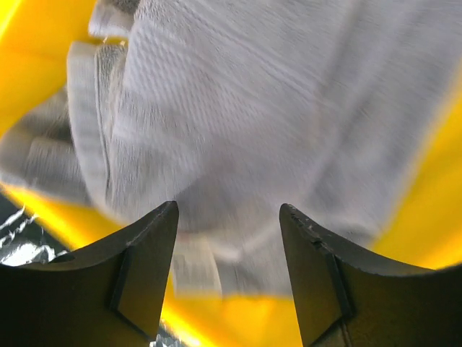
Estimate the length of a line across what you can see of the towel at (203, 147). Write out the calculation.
Physical size ≈ 20.3 cm
Edges: (72, 147), (422, 147)
Size in the image = 422 - 72 = 350 px
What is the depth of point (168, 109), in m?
0.134
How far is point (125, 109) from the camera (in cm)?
13.2
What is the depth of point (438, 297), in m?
0.041
